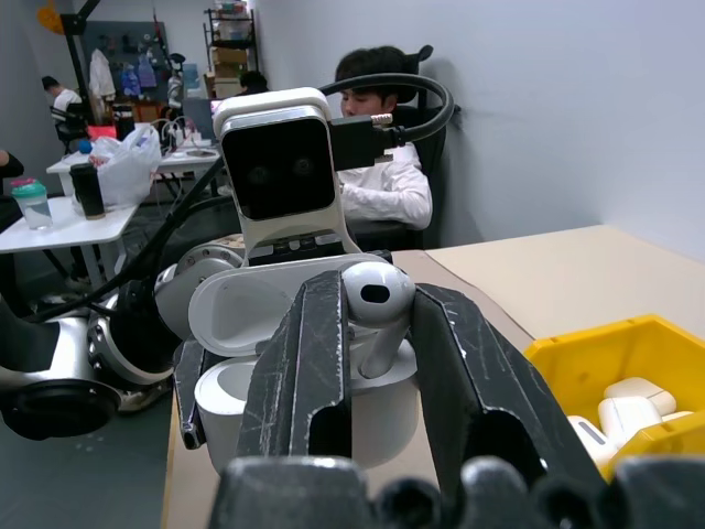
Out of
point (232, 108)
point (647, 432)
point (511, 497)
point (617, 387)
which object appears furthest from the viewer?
point (617, 387)

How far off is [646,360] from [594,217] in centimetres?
54.5

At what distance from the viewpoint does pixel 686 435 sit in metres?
0.270

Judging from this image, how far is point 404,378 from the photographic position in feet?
0.346

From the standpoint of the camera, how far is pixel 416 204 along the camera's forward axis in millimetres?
1226

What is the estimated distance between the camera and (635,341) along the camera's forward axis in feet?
1.265

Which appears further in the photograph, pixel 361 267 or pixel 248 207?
pixel 248 207

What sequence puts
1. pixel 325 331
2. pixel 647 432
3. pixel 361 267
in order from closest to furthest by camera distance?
pixel 325 331 < pixel 361 267 < pixel 647 432

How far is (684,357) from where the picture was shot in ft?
1.200

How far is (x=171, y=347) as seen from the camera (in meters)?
0.282

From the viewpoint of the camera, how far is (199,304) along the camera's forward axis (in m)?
0.126

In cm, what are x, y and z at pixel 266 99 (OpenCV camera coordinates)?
(-3.2, -6.5, 17.2)

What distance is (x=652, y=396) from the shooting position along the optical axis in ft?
1.225

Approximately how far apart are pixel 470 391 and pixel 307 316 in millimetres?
28

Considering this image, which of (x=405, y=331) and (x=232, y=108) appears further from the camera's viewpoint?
(x=232, y=108)

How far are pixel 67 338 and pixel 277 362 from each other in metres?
0.281

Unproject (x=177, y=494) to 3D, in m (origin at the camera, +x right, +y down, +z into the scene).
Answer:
(-0.129, 0.178, 0.330)

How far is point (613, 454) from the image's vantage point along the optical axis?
1.043ft

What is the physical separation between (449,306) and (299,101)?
110 mm

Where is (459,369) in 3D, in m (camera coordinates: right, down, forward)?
(0.017, 0.016, 0.065)

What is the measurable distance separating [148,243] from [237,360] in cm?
15.9

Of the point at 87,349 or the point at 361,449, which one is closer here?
the point at 361,449
